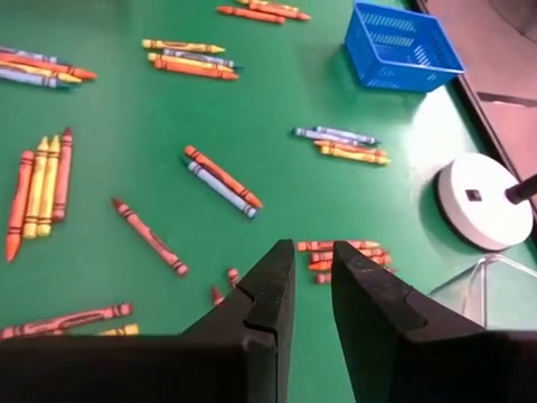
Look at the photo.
(1) Which direction, left or right, would you tug the red crayon at [142, 228] to get it farther from the middle of the image?
Solution: left
(2) If someone accidentally deleted half the image and the orange crayon at [79, 73] survived, which half went, right or left?
Solution: right
(3) Pushing the orange crayon at [79, 73] leftward: does that bring it nearer the image centre?
Solution: no
